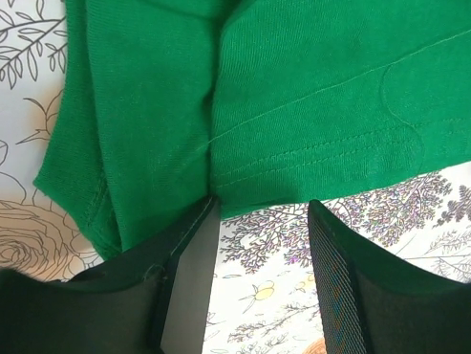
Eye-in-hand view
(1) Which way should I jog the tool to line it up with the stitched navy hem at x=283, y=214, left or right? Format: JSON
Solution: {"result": null}
(2) At which pixel can you see a green hem, and how far away, in meters? Format: JSON
Solution: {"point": [348, 165], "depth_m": 0.16}
